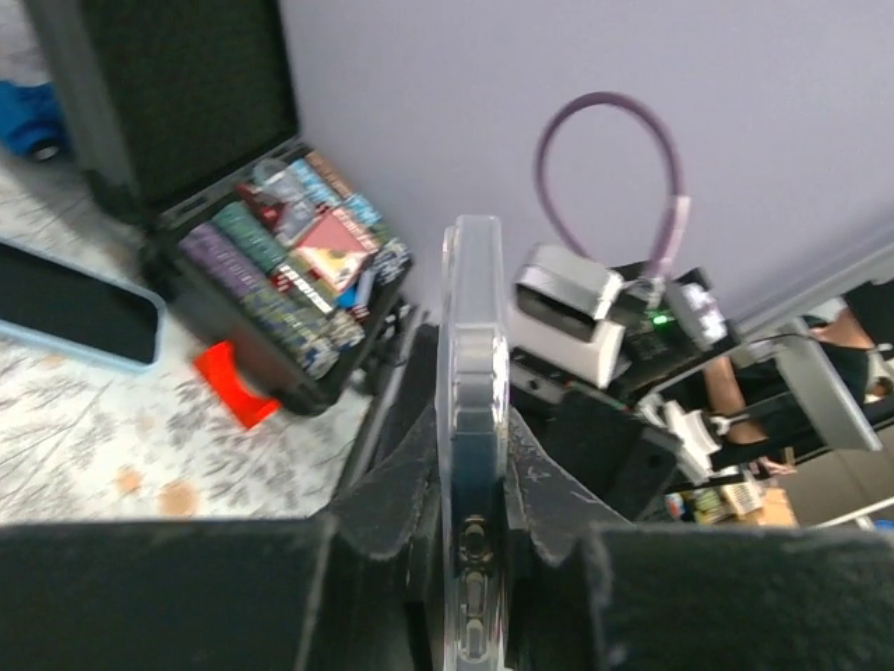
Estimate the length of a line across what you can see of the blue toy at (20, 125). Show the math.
Actual size: about 6.0 cm
Edges: (6, 81), (31, 158)
Size in pixels = sqrt((31 - 6)^2 + (158 - 81)^2) = 81 px
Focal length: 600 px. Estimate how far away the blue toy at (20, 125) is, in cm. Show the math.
Distance from the camera = focal length * actual size / size in pixels = 600 * 6.0 / 81 = 44.4 cm
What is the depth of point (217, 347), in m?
0.52
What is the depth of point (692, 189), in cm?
75.2
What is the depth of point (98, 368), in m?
0.45
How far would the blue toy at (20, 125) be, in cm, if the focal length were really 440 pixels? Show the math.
Distance from the camera = focal length * actual size / size in pixels = 440 * 6.0 / 81 = 32.6 cm
